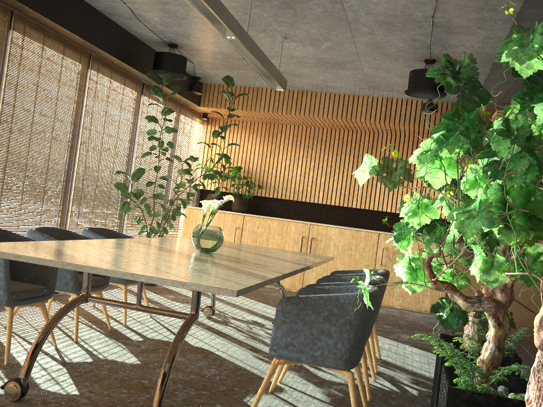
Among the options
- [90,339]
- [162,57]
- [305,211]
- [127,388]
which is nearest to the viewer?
[127,388]

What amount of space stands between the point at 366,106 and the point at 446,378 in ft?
26.5

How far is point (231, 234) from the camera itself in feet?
34.7

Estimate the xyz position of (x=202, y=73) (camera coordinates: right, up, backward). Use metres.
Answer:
(-1.15, 2.16, -9.53)

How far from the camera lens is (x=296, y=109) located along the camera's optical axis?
992 cm

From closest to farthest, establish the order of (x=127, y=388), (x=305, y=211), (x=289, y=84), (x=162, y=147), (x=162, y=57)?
(x=127, y=388), (x=162, y=57), (x=162, y=147), (x=289, y=84), (x=305, y=211)

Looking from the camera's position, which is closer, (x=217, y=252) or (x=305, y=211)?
(x=217, y=252)

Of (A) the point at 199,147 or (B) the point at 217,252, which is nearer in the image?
(B) the point at 217,252

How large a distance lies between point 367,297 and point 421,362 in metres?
4.51

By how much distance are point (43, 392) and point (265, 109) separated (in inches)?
274

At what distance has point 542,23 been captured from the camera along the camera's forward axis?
120 centimetres

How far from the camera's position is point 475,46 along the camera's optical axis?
641 cm

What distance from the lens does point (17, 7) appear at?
575 cm

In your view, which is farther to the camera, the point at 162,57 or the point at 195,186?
the point at 195,186

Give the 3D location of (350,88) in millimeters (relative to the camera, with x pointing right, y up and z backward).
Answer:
(1269, 1847, -9200)

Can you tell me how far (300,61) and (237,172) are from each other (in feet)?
11.1

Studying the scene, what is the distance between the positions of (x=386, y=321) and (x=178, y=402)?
499 centimetres

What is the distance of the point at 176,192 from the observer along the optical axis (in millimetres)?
9720

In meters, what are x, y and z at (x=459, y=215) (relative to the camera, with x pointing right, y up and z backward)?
(0.40, -0.03, -1.21)

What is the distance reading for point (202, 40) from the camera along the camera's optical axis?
7.58m

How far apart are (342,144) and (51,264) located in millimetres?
8212

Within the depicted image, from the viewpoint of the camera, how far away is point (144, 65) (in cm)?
816

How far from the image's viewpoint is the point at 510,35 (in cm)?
568
